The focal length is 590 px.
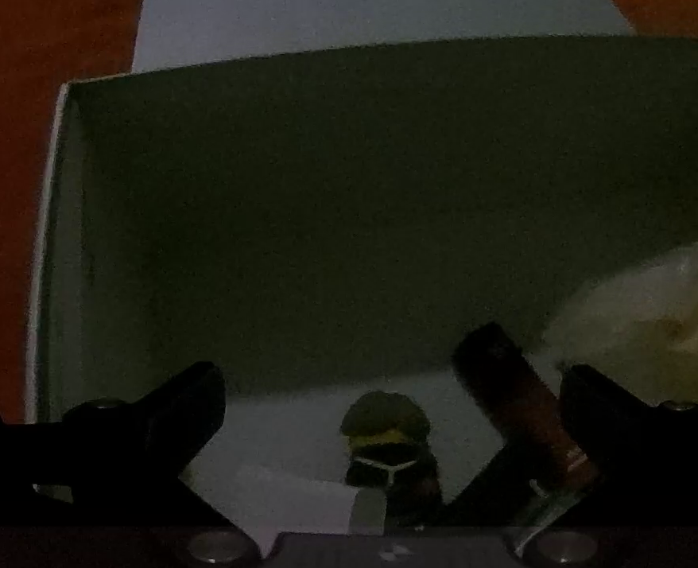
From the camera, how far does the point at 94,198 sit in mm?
239

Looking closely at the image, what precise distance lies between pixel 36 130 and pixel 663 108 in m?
0.404

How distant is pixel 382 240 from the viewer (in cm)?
33.6

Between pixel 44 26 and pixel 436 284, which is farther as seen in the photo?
pixel 44 26

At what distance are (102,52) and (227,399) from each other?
0.295 meters

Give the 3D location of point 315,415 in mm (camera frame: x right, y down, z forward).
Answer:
(-17, 64, 290)

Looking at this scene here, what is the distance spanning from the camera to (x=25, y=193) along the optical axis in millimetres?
351

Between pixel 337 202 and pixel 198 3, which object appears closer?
pixel 337 202

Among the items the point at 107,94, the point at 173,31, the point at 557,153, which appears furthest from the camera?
the point at 173,31

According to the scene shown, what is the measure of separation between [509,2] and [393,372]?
0.947ft

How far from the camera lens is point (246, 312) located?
315 mm

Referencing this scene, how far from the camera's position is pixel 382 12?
39.5 cm

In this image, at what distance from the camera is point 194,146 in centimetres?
26.4

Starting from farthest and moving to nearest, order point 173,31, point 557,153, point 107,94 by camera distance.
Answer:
1. point 173,31
2. point 557,153
3. point 107,94

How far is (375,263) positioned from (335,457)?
0.108 metres

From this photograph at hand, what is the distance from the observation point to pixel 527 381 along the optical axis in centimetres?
27.6

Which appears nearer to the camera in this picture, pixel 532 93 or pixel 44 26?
pixel 532 93

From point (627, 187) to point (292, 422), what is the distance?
0.248 m

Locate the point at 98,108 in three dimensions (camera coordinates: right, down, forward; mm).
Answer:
(-107, -72, 232)

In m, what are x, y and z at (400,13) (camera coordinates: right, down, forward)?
(0.034, -0.191, 0.395)

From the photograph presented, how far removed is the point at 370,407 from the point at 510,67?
167 millimetres

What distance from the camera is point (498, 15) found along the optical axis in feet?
1.289

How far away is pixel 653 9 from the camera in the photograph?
460 millimetres
